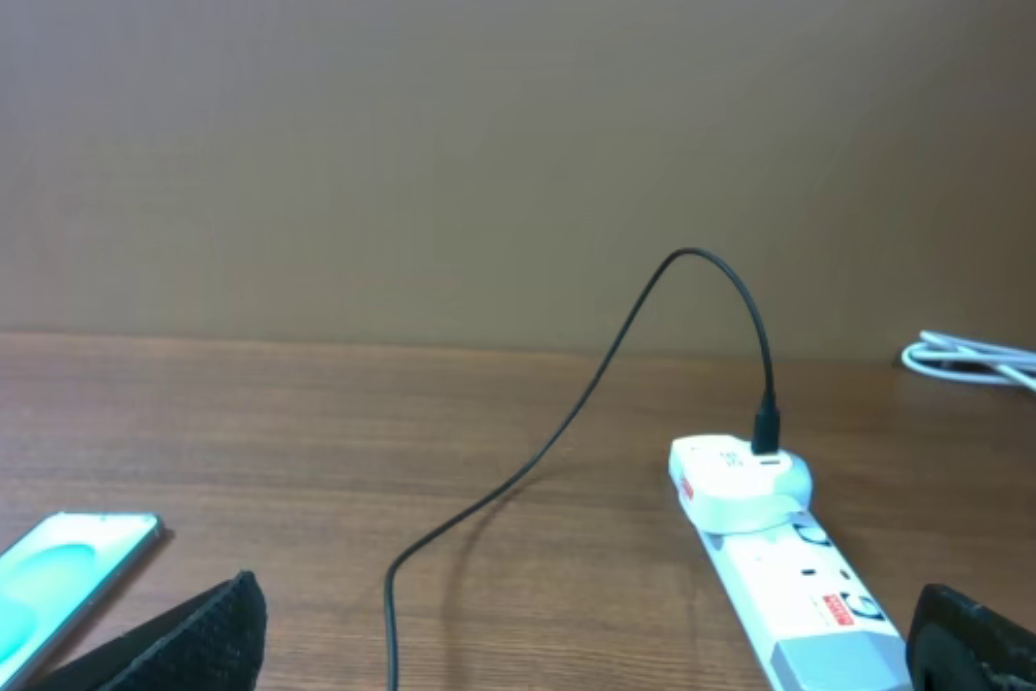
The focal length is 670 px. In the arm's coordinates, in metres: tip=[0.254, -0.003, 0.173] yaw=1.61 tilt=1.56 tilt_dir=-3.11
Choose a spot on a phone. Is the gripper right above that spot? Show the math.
Phone: at (5, 619)
Spot straight below the gripper: below the picture
Error right in the picture ≈ -0.269 m
Error up in the picture ≈ 0.163 m
Picture right, in the arm's axes = (cos(yaw), sin(yaw)) = (cos(1.61), sin(1.61)) = (-0.039, 0.999)
Picture up, in the arm's axes = (-sin(yaw), cos(yaw)) = (-0.999, -0.039)
Move = error right × picture right + error up × picture up = -0.269 × (-0.039, 0.999) + 0.163 × (-0.999, -0.039) = (-0.152, -0.275) m
New position = tip + move = (0.254, -0.003) + (-0.152, -0.275) = (0.102, -0.278) m
Distance to move = √((-0.152)² + (-0.275)²) = 0.314 m
Lined up (within 0.02 m)? 0.314 ≥ 0.02, so no
